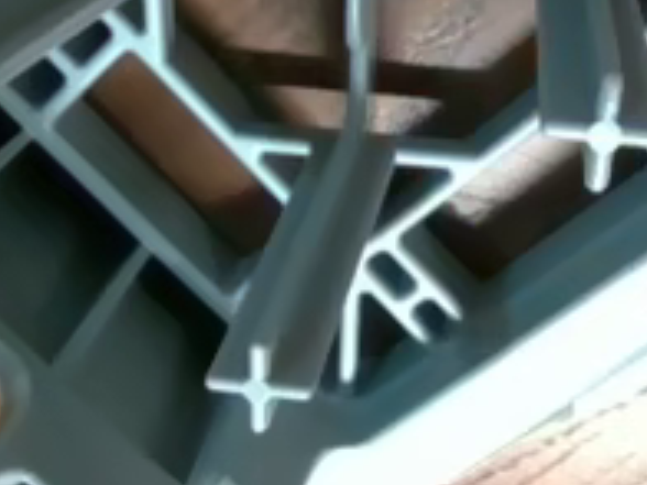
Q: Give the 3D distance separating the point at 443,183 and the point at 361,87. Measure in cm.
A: 2.5 cm
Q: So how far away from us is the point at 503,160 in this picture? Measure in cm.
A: 21.0 cm
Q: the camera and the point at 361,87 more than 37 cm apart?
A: No
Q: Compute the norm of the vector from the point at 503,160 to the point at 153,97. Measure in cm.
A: 7.1 cm
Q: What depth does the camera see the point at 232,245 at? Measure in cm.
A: 23.1 cm
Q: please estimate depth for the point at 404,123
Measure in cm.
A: 21.5 cm
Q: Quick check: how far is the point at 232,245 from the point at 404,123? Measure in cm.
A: 4.6 cm
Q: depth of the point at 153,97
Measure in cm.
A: 21.8 cm
